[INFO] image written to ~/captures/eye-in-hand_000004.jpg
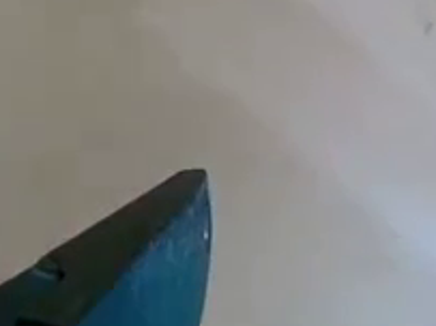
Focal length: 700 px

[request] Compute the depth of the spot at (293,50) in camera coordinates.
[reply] roughly 26.0 cm
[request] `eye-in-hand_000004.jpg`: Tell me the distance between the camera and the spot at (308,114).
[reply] roughly 26.2 cm
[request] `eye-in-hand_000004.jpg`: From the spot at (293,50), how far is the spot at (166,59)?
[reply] roughly 4.7 cm
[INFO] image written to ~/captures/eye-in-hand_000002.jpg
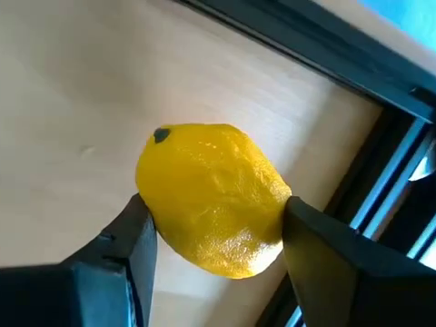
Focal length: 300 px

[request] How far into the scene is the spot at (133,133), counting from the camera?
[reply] roughly 13.6 cm
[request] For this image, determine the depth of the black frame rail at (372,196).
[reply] roughly 16.9 cm
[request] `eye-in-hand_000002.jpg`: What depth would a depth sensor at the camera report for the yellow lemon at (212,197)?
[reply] roughly 8.9 cm
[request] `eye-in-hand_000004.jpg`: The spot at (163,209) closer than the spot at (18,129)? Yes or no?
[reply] yes
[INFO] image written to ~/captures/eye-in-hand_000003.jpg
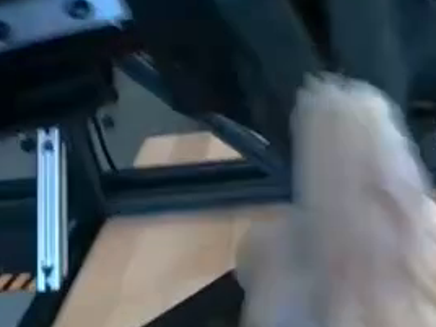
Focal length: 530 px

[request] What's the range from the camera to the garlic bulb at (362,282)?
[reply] roughly 8.4 cm
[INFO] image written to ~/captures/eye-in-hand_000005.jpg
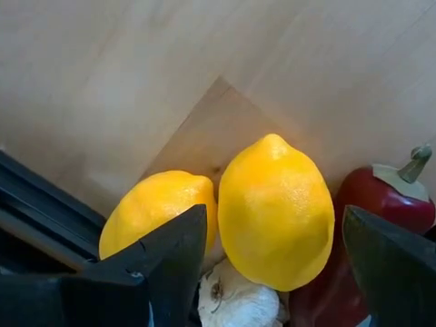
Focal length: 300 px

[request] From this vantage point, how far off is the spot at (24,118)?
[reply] roughly 17.3 cm
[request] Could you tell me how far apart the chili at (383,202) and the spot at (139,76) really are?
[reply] roughly 12.9 cm
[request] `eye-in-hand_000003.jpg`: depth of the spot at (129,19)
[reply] roughly 13.7 cm
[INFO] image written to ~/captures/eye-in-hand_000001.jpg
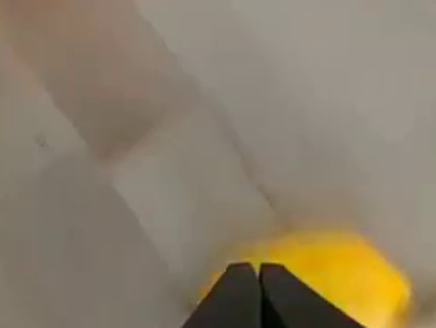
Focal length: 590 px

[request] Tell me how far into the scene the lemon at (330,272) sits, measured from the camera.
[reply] roughly 20.3 cm
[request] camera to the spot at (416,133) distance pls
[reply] roughly 22.5 cm
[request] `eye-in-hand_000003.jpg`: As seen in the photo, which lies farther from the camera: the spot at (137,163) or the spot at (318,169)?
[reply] the spot at (137,163)
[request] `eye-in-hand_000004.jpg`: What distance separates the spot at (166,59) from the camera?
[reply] roughly 25.2 cm
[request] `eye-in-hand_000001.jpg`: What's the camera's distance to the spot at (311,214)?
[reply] roughly 22.7 cm
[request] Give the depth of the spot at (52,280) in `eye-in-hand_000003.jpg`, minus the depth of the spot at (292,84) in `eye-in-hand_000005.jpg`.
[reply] 38.5 cm
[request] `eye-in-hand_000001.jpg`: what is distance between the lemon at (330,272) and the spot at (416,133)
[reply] roughly 6.6 cm
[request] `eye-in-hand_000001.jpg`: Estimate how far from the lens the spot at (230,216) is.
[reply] roughly 22.7 cm
